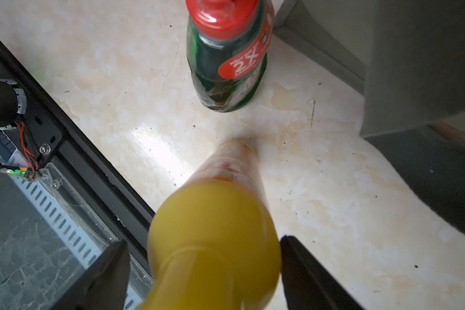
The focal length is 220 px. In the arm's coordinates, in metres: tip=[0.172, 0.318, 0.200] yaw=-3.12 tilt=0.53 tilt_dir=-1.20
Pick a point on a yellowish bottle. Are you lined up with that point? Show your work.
Yellowish bottle: pixel (213, 239)
Spot straight below the gripper: (235, 174)
Offset right in the image ≈ 0.006 m (as if seen from straight overhead; perspective puts the point's pixel left of the landing spot)
Offset up in the image ≈ 0.015 m (as if seen from straight overhead; perspective puts the point's pixel below the landing spot)
Image right, in the arm's axes = (cos(yaw), sin(yaw)) = (cos(-3.12), sin(-3.12)) = (-1.000, -0.022)
Image up, in the arm's axes = (-sin(yaw), cos(yaw)) = (0.022, -1.000)
Move = offset right × image right + offset up × image up = 0.006 × (-1.000, -0.022) + 0.015 × (0.022, -1.000) = (-0.006, -0.015) m
Goal = tip + move = (0.172, 0.318) + (-0.006, -0.015) = (0.166, 0.303) m
Distance to move = √((-0.006)² + (-0.015)²) = 0.016 m
Lined up (within 0.02 m)? 0.016 < 0.02, so yes
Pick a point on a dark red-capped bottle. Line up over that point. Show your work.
Dark red-capped bottle: pixel (230, 9)
Spot straight below the gripper: (235, 174)
Offset right in the image ≈ 0.011 m (as if seen from straight overhead; perspective puts the point's pixel left of the landing spot)
Offset up in the image ≈ 0.093 m
Image right, in the arm's axes = (cos(yaw), sin(yaw)) = (cos(-3.12), sin(-3.12)) = (-1.000, -0.022)
Image up, in the arm's axes = (-sin(yaw), cos(yaw)) = (0.022, -1.000)
Move = offset right × image right + offset up × image up = 0.011 × (-1.000, -0.022) + 0.093 × (0.022, -1.000) = (-0.009, -0.093) m
Goal = tip + move = (0.172, 0.318) + (-0.009, -0.093) = (0.163, 0.225) m
Distance to move = √((-0.009)² + (-0.093)²) = 0.093 m
Lined up before moving (within 0.02 m)? 0.093 ≥ 0.02, so no
